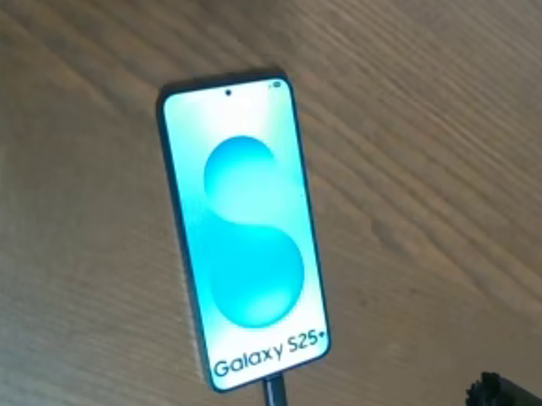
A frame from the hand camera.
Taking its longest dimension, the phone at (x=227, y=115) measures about 15.9 cm.
